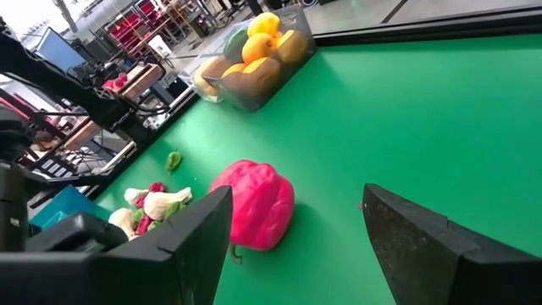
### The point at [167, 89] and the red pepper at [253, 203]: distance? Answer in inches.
79.7 in.

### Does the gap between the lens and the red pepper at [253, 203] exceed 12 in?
Nope.

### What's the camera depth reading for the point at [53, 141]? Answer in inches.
67.9 in.

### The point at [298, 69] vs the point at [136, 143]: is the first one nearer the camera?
Yep.

